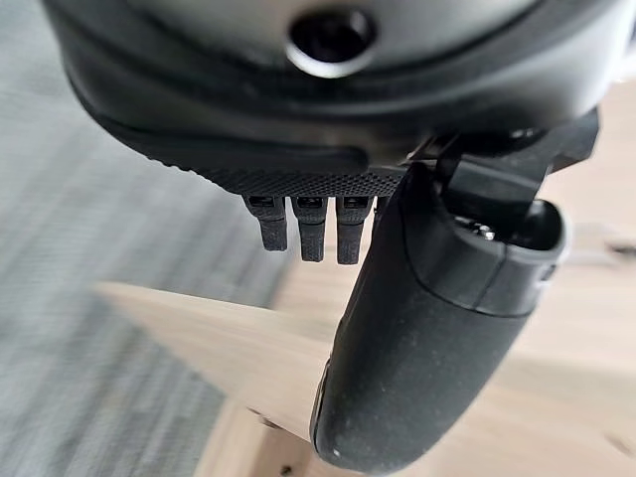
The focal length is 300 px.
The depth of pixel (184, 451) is 69 cm.
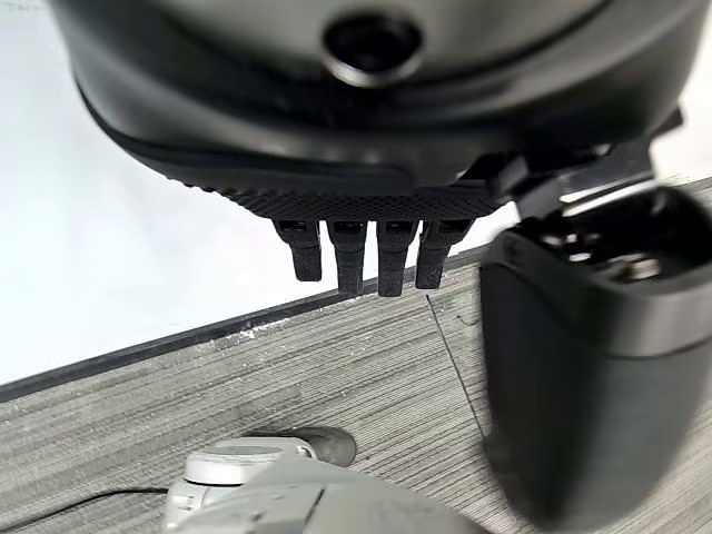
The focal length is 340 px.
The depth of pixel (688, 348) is 7 cm.
